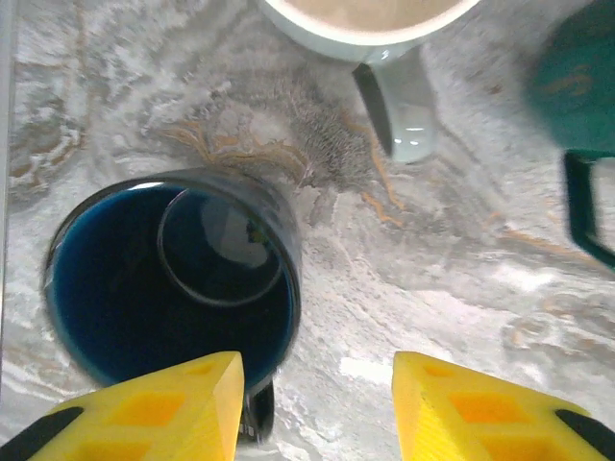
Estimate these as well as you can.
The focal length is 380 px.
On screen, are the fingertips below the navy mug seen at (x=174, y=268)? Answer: yes
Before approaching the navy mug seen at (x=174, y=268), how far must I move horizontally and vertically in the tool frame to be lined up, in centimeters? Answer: left 8.0, down 3.8
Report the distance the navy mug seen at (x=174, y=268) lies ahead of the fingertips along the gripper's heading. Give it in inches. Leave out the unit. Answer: 4.4
